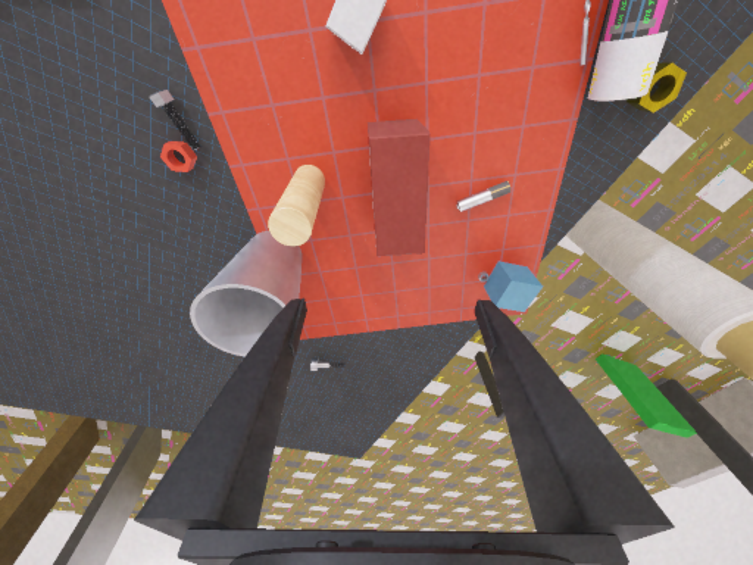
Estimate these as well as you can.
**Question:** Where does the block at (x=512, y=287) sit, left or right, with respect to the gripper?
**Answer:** right

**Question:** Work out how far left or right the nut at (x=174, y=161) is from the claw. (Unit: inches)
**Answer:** 6.5 inches left

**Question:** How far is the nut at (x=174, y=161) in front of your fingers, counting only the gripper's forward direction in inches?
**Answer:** 5.0 inches

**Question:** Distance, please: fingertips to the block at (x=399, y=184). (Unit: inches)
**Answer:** 3.5 inches

